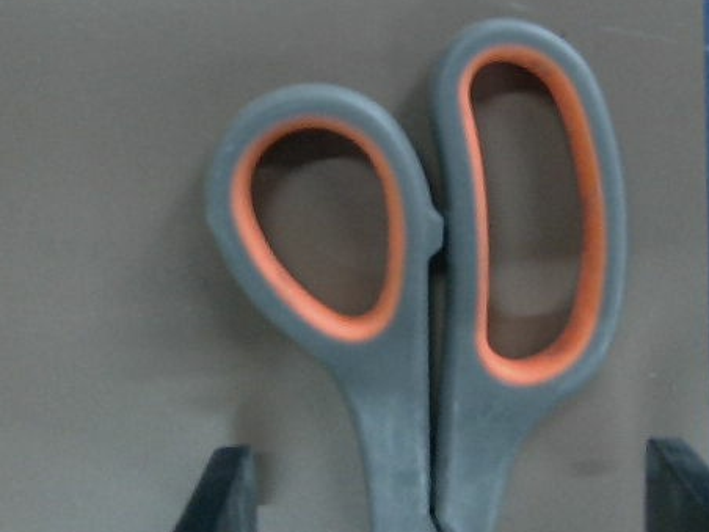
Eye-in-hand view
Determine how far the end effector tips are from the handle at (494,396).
1.1 inches
